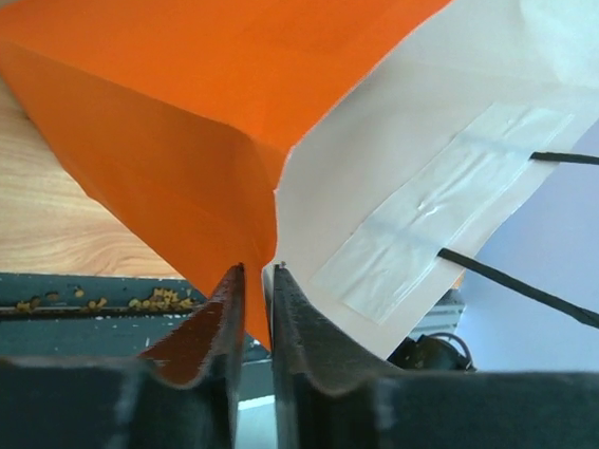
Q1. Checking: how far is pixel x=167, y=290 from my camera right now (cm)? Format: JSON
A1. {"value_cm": 43.2}

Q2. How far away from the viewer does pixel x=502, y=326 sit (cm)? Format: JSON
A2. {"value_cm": 87.4}

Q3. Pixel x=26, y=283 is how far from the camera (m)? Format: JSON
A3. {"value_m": 0.336}

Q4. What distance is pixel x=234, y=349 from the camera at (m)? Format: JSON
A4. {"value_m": 0.096}

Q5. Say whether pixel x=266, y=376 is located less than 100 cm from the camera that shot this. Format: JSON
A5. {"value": true}

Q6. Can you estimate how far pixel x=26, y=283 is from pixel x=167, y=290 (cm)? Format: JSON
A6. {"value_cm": 12.8}

